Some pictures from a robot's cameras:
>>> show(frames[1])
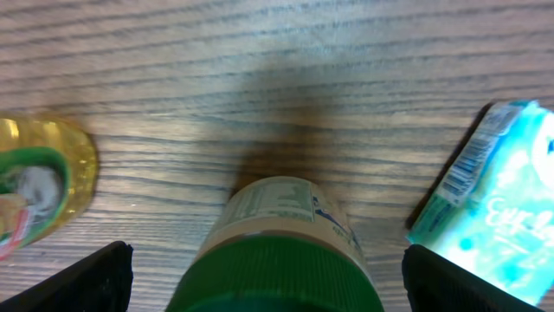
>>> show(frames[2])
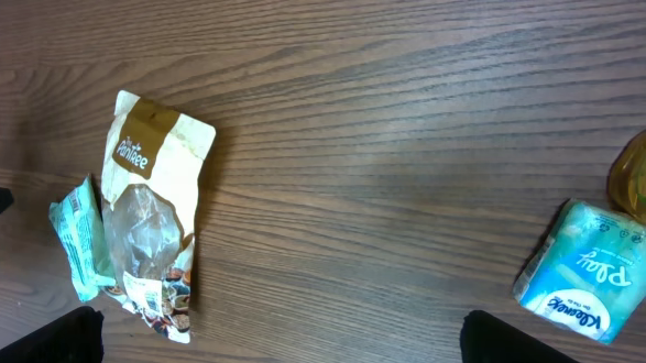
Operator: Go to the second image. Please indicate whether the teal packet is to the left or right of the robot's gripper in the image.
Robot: left
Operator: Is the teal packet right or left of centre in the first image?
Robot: right
